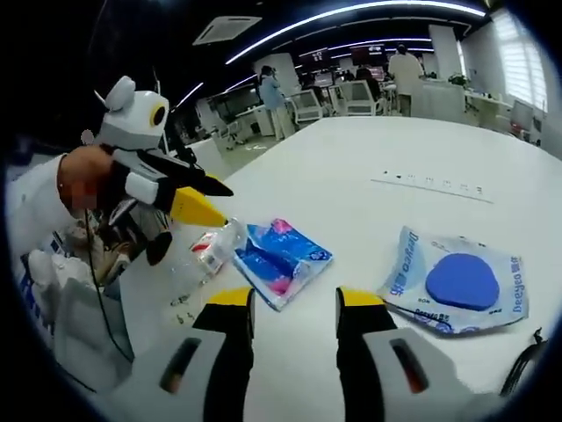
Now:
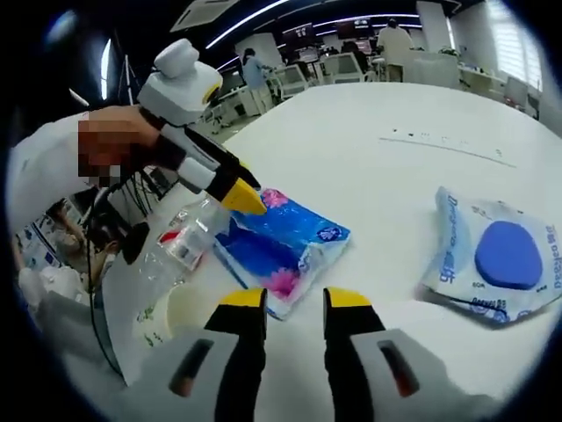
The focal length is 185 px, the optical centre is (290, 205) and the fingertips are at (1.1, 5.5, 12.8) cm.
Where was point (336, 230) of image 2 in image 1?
[322, 253]
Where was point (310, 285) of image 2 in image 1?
[300, 288]
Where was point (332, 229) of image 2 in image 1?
[320, 252]
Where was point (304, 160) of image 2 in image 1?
[307, 196]
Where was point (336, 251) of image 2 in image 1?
[320, 267]
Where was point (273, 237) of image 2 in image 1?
[279, 255]
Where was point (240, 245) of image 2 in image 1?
[253, 258]
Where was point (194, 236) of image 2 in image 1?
[220, 249]
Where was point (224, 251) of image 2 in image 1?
[240, 261]
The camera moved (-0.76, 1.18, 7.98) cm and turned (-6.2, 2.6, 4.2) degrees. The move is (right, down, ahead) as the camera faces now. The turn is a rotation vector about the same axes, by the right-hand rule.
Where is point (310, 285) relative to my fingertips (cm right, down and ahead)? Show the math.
In image 1: (300, 288)
Lens distortion: too large to triangulate
Estimated depth ≈ 14.3 cm
Right of the camera ≈ 1.6 cm
Down from the camera ≈ 6.7 cm
Offset = (right, down, depth) − fingertips = (1.6, 6.7, 14.3) − (1.1, 5.5, 12.8) = (0.5, 1.2, 1.5) cm
If I closed now, would that point be between the fingertips? no
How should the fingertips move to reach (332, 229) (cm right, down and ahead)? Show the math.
In image 1: (320, 252)
Lens distortion: too large to triangulate
Estimated depth ≈ 17.6 cm
Right of the camera = (x − centre x) × depth / focal length = (332 − 290) × 17.6 / 185 = 4.0 cm
Down from the camera = (y − centre y) × depth / focal length = (229 − 205) × 17.6 / 185 = 2.3 cm
Offset = (right, down, depth) − fingertips = (4.0, 2.3, 17.6) − (1.1, 5.5, 12.8) = (2.9, -3.2, 4.8) cm
If I closed now, would that point be between the fingertips? no
